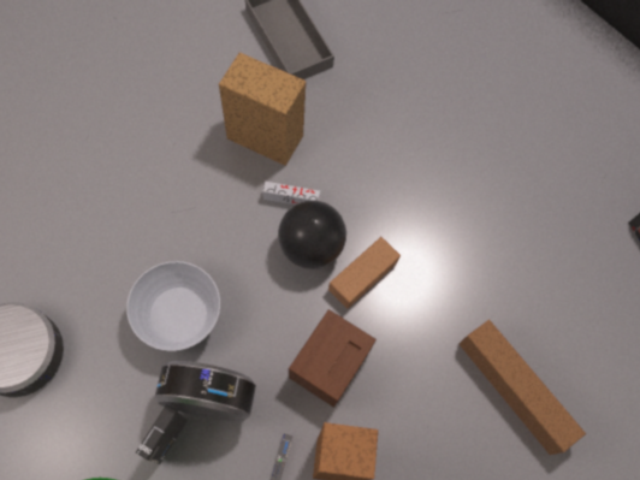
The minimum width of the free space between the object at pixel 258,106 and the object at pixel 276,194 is 30 millimetres.
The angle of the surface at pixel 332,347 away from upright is 90°.
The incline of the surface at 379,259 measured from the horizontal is 0°.
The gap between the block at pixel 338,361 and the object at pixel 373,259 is 22 millimetres.
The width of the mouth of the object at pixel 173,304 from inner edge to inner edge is 84 millimetres.
